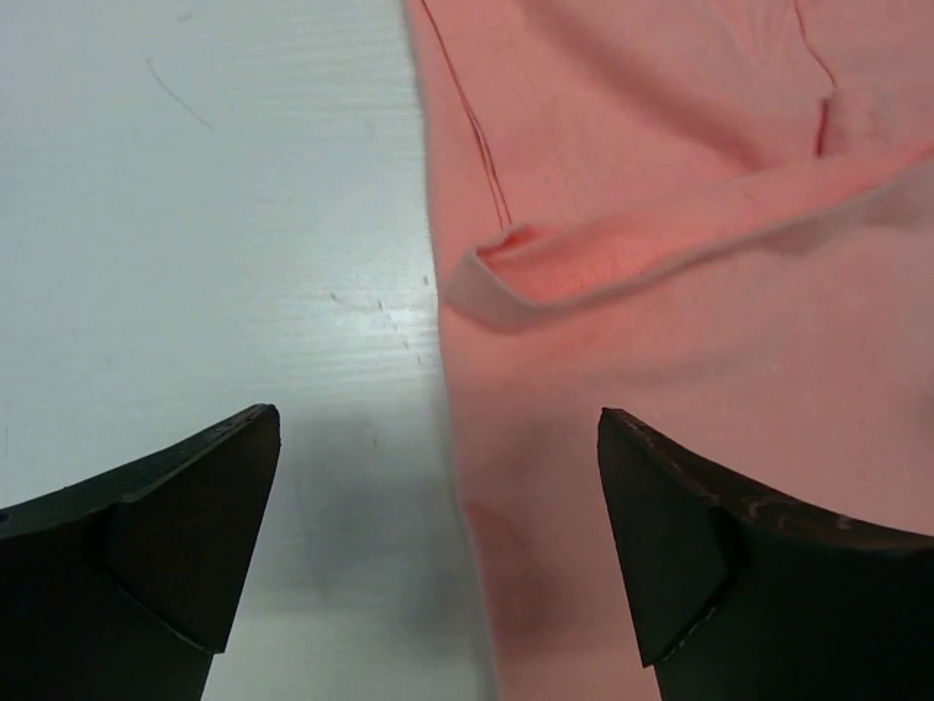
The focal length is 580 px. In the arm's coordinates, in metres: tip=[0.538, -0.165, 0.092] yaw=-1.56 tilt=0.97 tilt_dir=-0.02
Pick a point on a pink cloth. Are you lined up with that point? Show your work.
Pink cloth: at (682, 189)
Spot straight below the gripper: (434, 414)
Gap right in the picture ~ 0.098 m
Gap up in the picture ~ 0.090 m
Picture right, in the arm's axes = (cos(yaw), sin(yaw)) = (cos(-1.56), sin(-1.56)) = (0.011, -1.000)
Picture up, in the arm's axes = (-sin(yaw), cos(yaw)) = (1.000, 0.011)
Move = gap right * picture right + gap up * picture up = 0.098 * (0.011, -1.000) + 0.090 * (1.000, 0.011) = (0.091, -0.097) m
New position = tip + move = (0.538, -0.165) + (0.091, -0.097) = (0.629, -0.262) m
Length of the move = sqrt(0.091**2 + (-0.097)**2) = 0.133 m
Lined up (within 0.02 m)? 0.133 >= 0.02, so no
